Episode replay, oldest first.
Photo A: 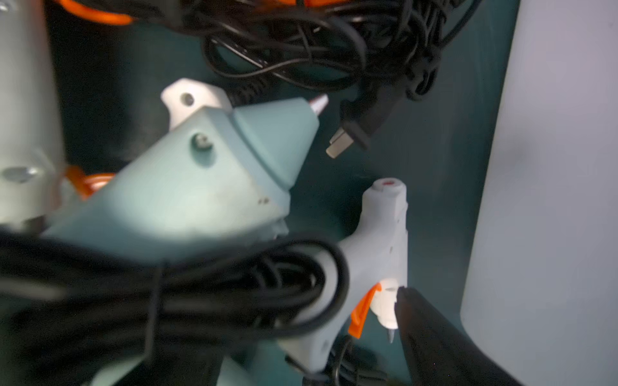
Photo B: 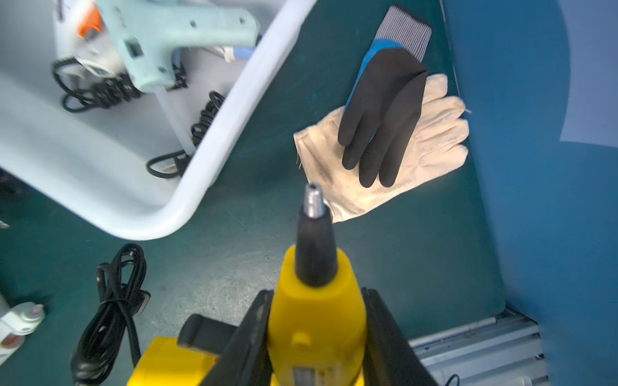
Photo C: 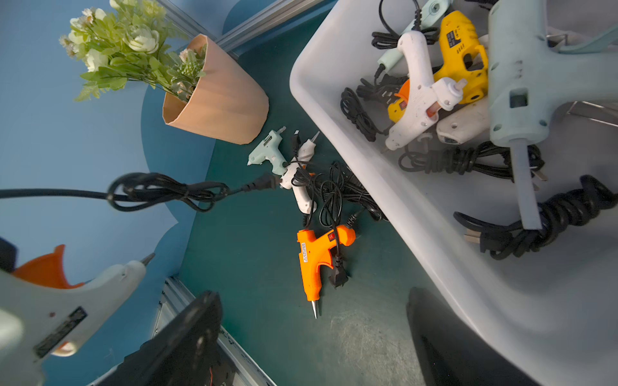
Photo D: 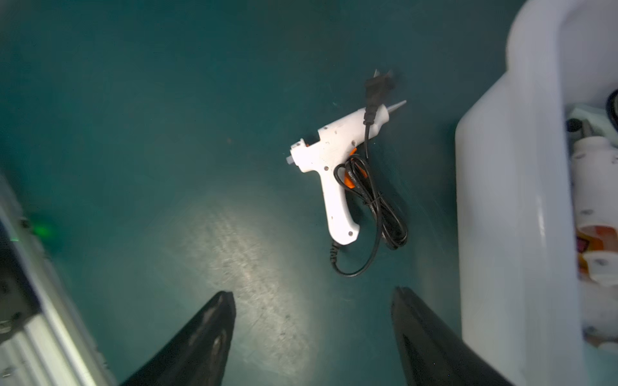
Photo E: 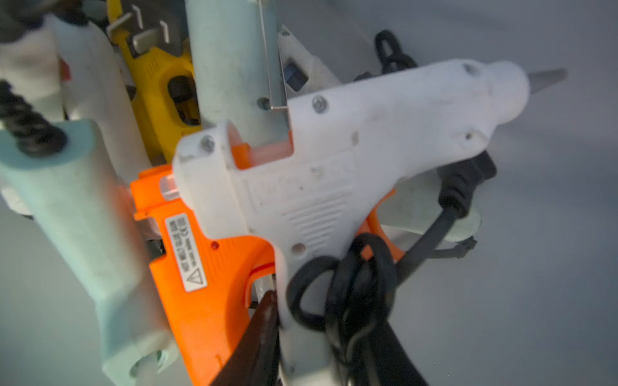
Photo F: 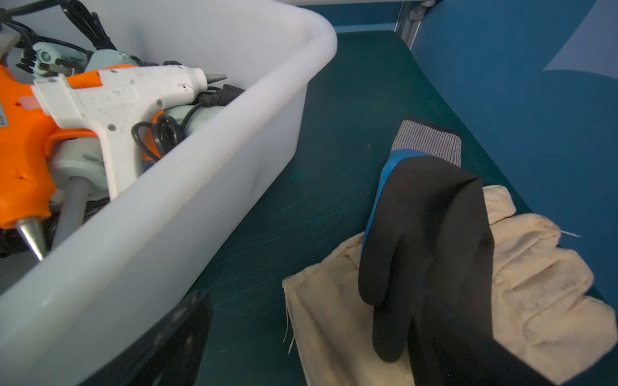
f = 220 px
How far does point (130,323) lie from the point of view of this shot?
That's 121 mm.
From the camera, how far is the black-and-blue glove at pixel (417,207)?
The black-and-blue glove at pixel (417,207) sits about 202 mm away.
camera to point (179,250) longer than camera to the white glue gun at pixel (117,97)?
no
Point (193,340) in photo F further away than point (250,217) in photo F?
no
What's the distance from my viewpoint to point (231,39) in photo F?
That's 213 mm.
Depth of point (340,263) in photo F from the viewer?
Maybe 191 mm.
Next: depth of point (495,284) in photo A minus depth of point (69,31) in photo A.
About 84 mm further away.
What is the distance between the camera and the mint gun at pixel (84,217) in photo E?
Roughly 78 mm.
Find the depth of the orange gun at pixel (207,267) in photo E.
Roughly 85 mm.
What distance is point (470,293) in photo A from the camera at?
Maybe 194 mm.
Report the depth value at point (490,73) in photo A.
Around 160 mm.
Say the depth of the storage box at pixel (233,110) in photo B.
Estimated at 181 mm.
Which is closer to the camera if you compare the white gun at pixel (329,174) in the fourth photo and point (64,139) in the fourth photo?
It looks like the white gun at pixel (329,174) in the fourth photo is nearer.
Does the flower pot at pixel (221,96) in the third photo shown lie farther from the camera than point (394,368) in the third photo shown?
yes
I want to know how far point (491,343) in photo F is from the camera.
It's roughly 55 mm from the lens.
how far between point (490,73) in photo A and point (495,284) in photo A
Straight line: 151 mm.
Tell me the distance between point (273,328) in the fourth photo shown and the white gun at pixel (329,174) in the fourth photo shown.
That's roughly 165 mm.
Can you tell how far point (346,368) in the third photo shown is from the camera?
Roughly 301 mm from the viewpoint.
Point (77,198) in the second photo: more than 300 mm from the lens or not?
no
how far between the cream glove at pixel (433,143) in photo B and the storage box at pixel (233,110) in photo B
Best guess: 281 mm.
